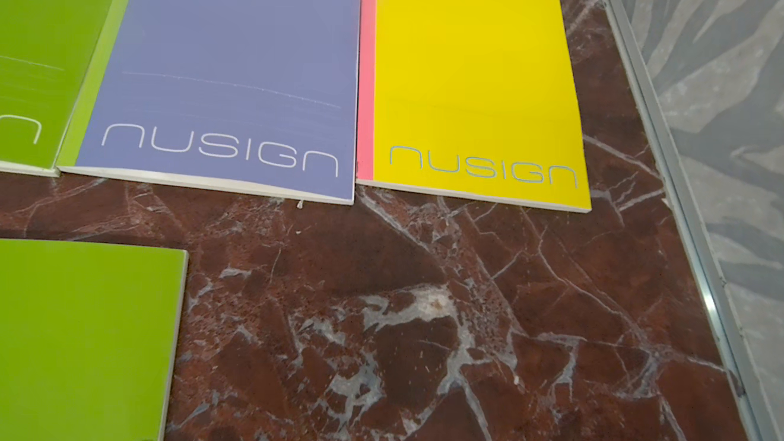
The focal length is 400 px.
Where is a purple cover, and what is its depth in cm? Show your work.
Pixel: (233, 64)
Edge pixels: (121, 25), (357, 57)
Apparent size = sqrt((357 - 121)^2 + (57 - 25)^2) = 238 px
Actual size ≈ 13.8 cm
Distance = focal length * actual size / apparent size = 400 * 13.8 / 238 = 23.2 cm
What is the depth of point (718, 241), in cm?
31.7
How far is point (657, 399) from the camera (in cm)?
21.6
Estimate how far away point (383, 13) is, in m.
0.274
